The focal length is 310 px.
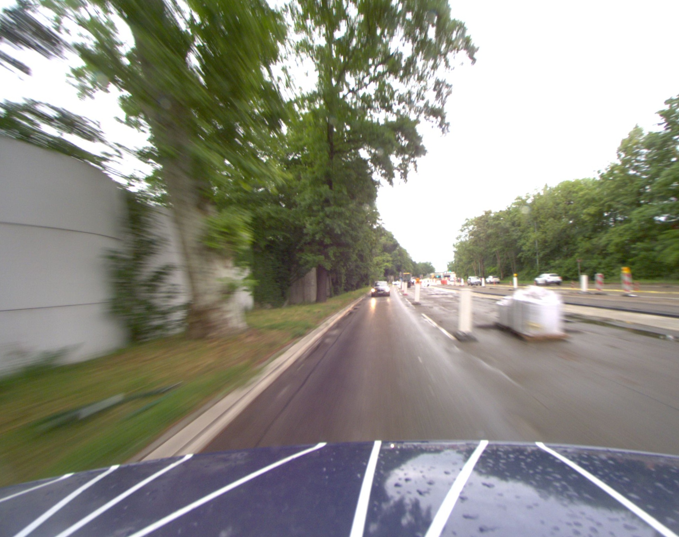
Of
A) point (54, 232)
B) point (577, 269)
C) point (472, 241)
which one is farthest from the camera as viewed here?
point (472, 241)

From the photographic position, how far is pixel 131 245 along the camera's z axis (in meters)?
9.55

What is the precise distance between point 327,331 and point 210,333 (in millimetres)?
3756

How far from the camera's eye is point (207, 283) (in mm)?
7496

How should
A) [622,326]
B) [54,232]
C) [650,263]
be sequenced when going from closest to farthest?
1. [54,232]
2. [622,326]
3. [650,263]

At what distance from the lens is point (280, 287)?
20.7 metres

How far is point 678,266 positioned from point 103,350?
39790 millimetres

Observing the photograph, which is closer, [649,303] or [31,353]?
[31,353]

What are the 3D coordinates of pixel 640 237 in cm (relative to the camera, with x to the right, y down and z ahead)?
(3116, -320, 2899)

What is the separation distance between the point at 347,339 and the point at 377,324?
265 centimetres

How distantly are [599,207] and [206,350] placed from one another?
4285cm

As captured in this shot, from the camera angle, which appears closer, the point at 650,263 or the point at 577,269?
the point at 650,263

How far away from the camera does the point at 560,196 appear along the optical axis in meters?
39.7

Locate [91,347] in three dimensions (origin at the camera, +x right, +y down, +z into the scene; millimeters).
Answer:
(-5162, 1705, 7331)

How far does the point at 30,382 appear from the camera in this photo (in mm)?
5848

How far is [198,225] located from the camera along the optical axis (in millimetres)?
7663

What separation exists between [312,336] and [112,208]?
5813mm

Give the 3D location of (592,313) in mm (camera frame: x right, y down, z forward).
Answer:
(10269, 1827, 11447)

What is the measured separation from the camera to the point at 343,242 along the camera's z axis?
64.1 feet

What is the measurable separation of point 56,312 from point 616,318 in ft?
51.3

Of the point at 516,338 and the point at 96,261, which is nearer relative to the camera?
the point at 516,338

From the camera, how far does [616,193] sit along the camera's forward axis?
32.0 metres

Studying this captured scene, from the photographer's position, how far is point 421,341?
26.9ft
